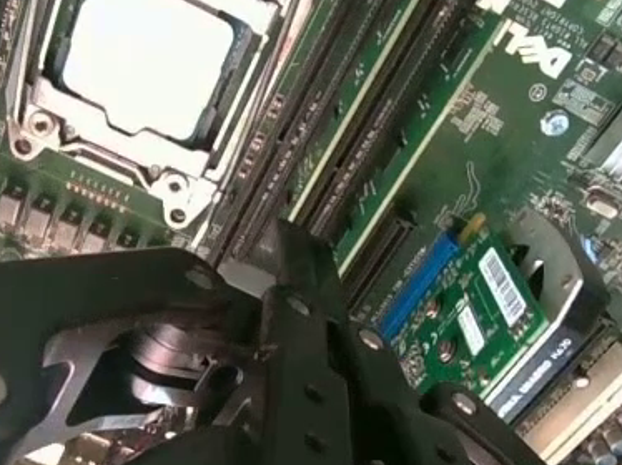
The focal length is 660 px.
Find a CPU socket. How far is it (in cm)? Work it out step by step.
Location: (155, 48)
Opposite edges: (18, 33), (275, 81)
Apparent span = √((275 − 18)² + (81 − 33)²) = 261 px
True span ≈ 7.9 cm
Distance = focal length × true span / apparent span = 660 × 7.9 / 261 = 20.0 cm
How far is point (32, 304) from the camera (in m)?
0.091
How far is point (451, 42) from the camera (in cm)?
18.6
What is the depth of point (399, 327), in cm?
23.2
